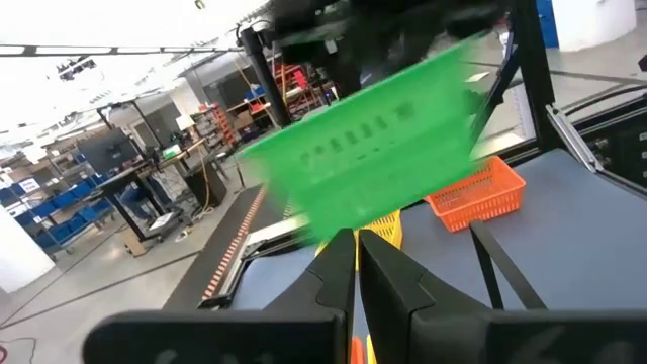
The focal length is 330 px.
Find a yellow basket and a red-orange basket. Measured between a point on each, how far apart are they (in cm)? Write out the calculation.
Yellow basket: at (387, 225), depth: about 64.9 cm
Red-orange basket: at (470, 206), depth: about 55.7 cm
Offset in the image plane: about 13.2 cm
Depth offset = 64.9 - 55.7 = 9.2 cm
Straight-line distance = sqrt(offset in the image plane^2 + depth offset^2) = sqrt(13.2^2 + 9.2^2) = 16.1 cm
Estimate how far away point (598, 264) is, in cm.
40.3
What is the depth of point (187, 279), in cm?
251.9
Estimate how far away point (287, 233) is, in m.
0.840
